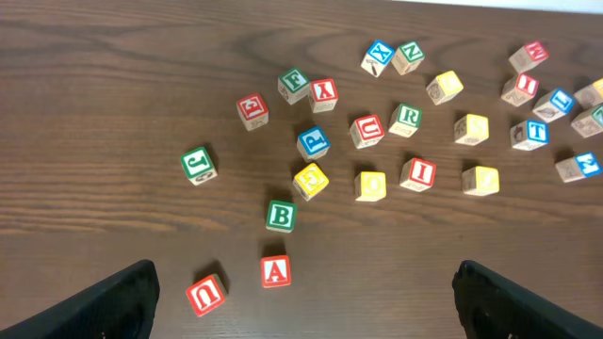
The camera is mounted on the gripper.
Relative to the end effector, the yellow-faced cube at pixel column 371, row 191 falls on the right.
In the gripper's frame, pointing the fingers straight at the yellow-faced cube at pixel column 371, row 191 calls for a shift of 8.0 cm right and 10.9 cm down.
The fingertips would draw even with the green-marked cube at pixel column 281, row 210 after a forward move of 21.6 cm.
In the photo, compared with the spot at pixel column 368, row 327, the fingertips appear higher.
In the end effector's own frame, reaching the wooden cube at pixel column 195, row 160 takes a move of 12.2 cm left, 7.1 cm down and 24.5 cm forward.
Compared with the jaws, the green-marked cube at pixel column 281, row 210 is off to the left.
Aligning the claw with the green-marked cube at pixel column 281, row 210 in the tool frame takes 2.5 cm left and 11.9 cm down.
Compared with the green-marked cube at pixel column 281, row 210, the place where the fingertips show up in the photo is lower.
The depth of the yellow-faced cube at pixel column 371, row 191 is 36.0 cm.
